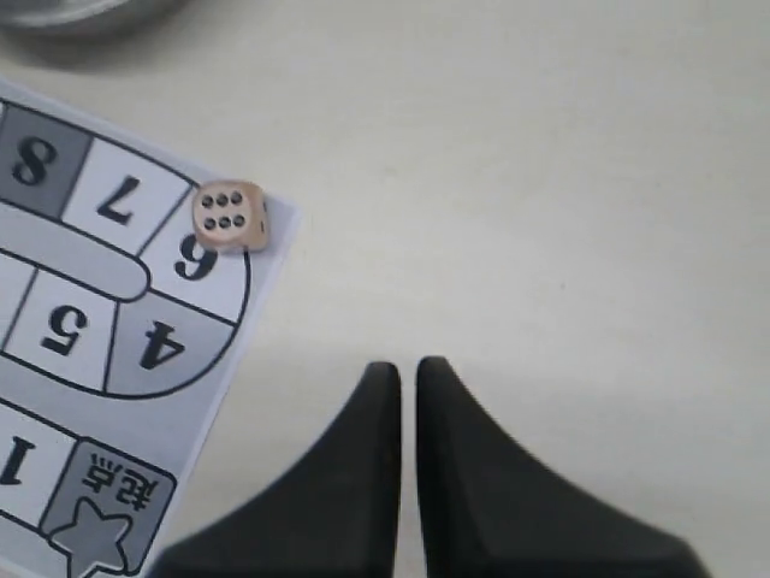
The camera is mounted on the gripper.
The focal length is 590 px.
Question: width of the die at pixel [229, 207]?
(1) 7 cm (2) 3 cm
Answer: 2

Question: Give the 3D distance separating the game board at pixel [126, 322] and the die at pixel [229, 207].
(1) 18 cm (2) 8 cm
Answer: 2

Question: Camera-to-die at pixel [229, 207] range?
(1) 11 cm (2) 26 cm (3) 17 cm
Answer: 2

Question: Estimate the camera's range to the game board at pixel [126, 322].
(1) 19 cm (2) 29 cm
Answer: 2

